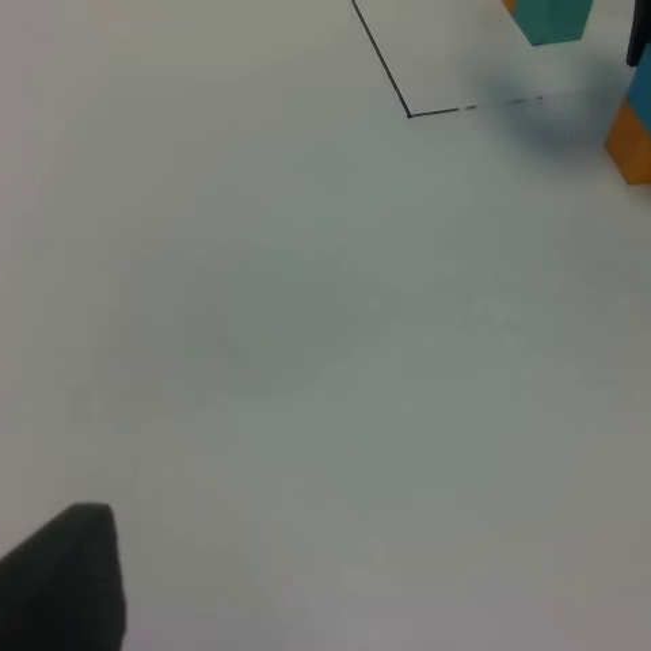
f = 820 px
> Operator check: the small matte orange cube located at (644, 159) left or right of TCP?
right
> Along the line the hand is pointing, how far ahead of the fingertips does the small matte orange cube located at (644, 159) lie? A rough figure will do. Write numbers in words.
thirty-eight centimetres
